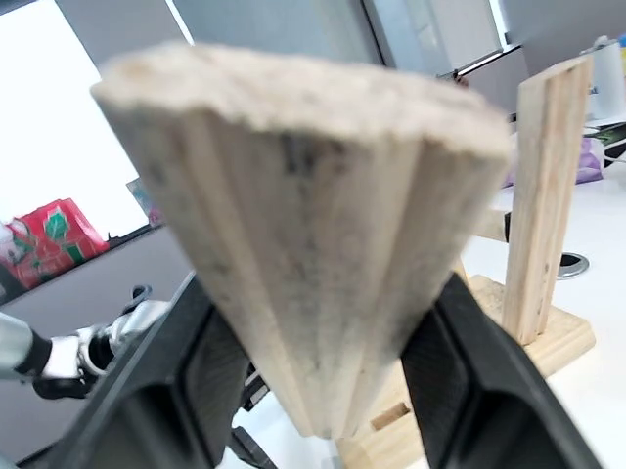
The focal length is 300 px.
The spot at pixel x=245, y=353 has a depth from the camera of 76 mm.
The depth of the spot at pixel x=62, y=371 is 356 mm.
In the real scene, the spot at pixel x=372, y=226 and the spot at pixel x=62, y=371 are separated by 466 mm, point to point.
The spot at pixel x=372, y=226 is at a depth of 49 mm.
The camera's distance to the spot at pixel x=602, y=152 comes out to 492 mm.
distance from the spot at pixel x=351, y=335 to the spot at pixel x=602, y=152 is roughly 661 mm
